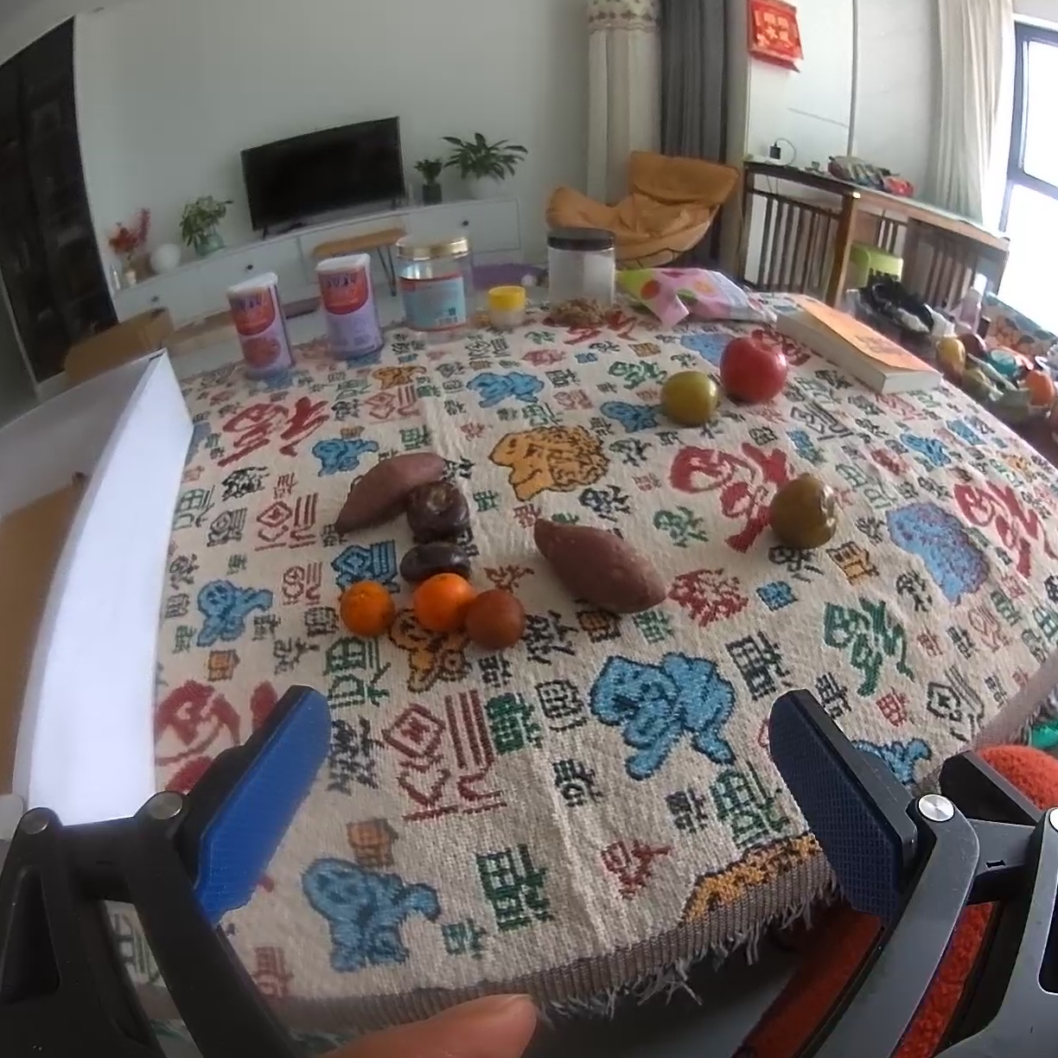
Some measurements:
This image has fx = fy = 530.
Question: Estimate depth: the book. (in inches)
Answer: 22.2 in.

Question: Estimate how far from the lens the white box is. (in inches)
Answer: 15.7 in.

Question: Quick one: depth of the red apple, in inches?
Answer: 18.2 in.

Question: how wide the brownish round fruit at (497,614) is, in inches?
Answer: 1.2 in.

